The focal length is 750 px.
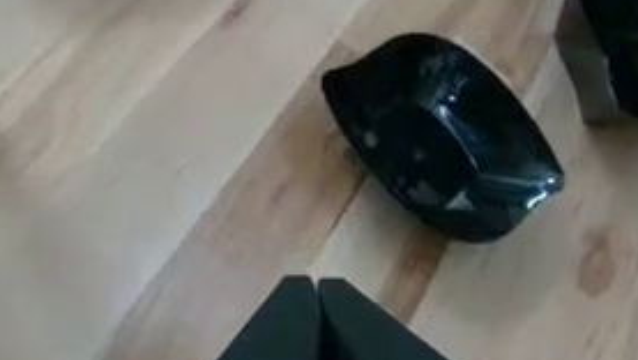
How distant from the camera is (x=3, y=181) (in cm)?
24.3

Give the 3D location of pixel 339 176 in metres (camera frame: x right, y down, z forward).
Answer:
(0.008, -0.001, 0.302)

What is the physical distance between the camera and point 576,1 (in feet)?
1.191

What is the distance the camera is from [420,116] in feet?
0.993

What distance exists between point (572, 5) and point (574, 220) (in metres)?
0.105

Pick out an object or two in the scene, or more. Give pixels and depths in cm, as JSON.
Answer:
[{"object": "rounded plate", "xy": [441, 144], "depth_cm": 30.1}]

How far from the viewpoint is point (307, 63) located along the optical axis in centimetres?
31.7

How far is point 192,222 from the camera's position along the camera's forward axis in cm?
26.7

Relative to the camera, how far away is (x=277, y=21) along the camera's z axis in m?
0.319

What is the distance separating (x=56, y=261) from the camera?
0.240m

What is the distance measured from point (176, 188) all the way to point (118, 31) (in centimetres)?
6.7

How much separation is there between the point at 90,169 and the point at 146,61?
51mm

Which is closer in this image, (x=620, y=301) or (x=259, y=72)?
(x=259, y=72)

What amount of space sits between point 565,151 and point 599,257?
5.2 centimetres

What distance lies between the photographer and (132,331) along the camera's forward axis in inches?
9.53

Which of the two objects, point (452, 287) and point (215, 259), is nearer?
point (215, 259)

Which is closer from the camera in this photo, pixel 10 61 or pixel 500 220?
pixel 10 61

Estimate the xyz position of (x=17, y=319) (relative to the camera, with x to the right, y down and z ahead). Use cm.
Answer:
(-9.6, 4.4, 22.8)
